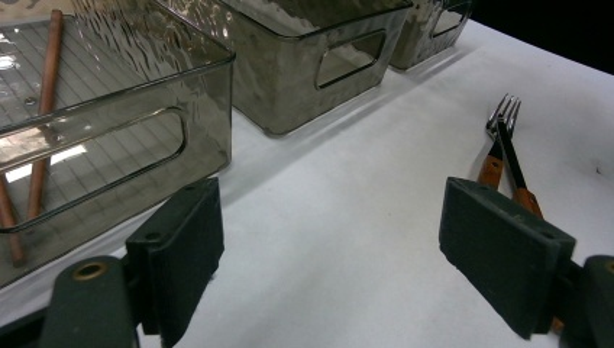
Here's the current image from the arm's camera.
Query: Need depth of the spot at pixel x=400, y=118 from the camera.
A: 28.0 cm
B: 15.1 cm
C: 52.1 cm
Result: A
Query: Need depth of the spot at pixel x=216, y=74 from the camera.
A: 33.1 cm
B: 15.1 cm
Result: B
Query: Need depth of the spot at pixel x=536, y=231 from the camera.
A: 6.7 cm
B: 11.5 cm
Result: A
